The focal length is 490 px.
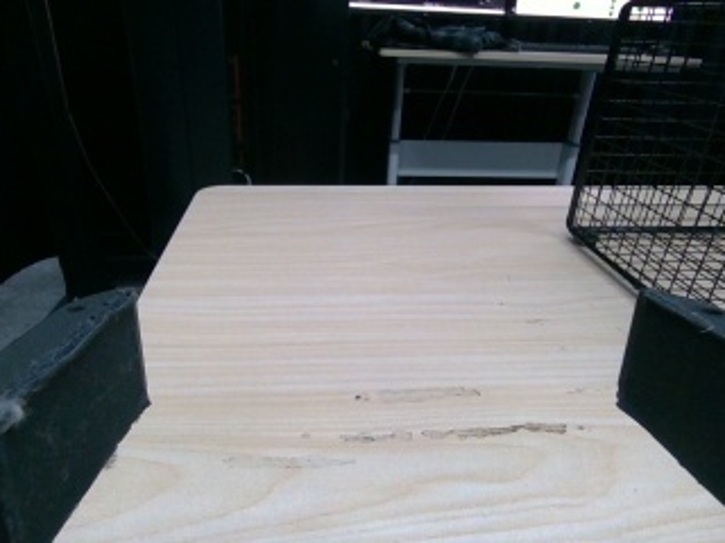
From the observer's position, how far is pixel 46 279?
1.40 m

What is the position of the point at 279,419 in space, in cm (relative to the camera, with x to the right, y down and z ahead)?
(-3.5, 6.3, 20.7)

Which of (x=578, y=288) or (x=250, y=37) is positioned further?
(x=250, y=37)

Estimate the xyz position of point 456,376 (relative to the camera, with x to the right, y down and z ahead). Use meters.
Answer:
(0.045, 0.051, 0.239)

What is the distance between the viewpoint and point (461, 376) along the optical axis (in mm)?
239

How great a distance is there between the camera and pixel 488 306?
0.980 ft

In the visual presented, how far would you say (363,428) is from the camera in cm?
20.4

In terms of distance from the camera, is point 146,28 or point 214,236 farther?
point 146,28

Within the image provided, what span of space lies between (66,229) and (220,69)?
24.75 inches

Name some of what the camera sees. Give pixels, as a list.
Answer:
- black wire basket (708, 170)

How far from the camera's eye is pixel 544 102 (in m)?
1.98

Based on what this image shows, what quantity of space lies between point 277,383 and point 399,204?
0.26 m

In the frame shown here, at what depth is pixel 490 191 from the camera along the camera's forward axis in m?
0.50

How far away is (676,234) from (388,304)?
0.896 ft

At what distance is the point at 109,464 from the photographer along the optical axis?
180mm

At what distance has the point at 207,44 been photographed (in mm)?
1215

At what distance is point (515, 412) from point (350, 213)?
0.815ft

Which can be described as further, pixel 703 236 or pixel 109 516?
pixel 703 236
